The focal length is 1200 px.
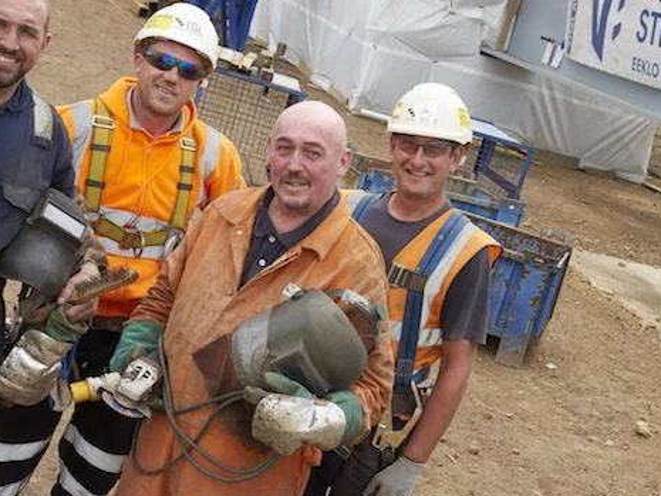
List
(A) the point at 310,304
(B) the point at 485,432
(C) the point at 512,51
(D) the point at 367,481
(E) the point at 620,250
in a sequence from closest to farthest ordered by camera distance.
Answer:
(A) the point at 310,304
(D) the point at 367,481
(B) the point at 485,432
(E) the point at 620,250
(C) the point at 512,51

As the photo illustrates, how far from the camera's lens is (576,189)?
18.3 meters

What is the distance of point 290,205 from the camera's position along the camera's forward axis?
3461 millimetres

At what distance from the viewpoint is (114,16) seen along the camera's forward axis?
2134 cm

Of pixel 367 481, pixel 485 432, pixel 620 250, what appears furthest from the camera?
pixel 620 250

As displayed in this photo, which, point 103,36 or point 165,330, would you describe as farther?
point 103,36

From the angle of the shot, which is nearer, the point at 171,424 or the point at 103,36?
the point at 171,424

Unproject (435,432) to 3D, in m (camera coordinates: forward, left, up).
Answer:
(3.87, -0.34, -0.60)

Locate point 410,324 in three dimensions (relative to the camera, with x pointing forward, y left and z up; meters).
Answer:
(3.89, -0.26, -0.25)

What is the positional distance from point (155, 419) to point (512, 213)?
262 inches

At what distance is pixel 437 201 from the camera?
158 inches

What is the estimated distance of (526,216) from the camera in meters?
15.1

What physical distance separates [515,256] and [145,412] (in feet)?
18.4

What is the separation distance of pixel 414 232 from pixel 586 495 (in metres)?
3.68

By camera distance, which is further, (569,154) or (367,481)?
(569,154)

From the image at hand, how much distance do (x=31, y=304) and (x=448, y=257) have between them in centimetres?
131

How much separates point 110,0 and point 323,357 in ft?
69.3

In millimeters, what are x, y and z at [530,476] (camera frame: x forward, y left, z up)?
(7122, -1193, -1362)

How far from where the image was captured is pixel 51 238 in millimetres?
3599

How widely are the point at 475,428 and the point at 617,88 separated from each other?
796cm

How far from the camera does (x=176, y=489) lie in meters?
3.47

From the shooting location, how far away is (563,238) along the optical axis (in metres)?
9.66

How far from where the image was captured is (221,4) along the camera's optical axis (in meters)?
19.2
